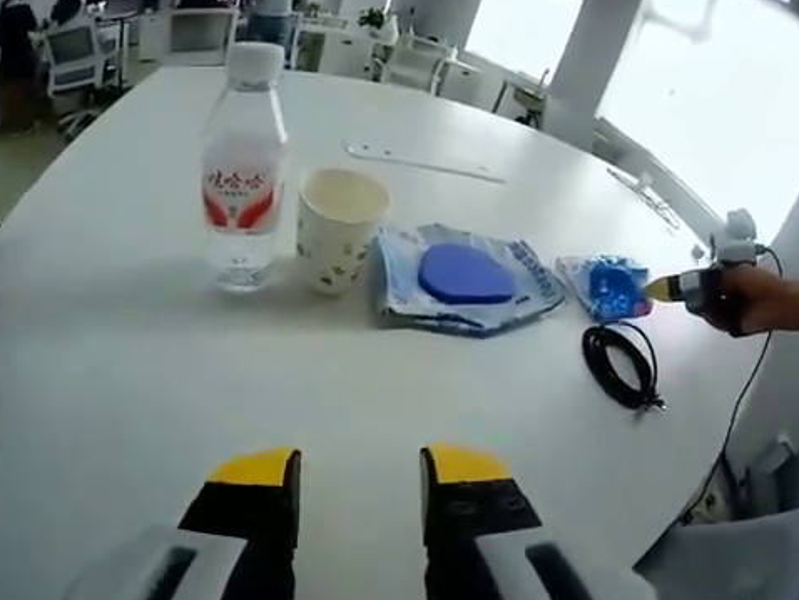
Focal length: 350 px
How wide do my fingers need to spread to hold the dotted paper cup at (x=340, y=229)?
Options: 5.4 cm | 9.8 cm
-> 5.4 cm
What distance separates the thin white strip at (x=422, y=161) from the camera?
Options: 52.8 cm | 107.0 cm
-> 52.8 cm
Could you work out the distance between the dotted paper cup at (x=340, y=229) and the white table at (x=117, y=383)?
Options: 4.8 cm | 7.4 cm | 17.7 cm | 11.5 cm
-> 17.7 cm
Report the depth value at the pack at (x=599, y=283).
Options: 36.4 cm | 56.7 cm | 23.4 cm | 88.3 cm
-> 36.4 cm
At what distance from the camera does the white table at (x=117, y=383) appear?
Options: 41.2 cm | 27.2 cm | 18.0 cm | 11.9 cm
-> 18.0 cm
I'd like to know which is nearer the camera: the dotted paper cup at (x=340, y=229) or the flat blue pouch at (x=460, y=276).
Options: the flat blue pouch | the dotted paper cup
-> the dotted paper cup
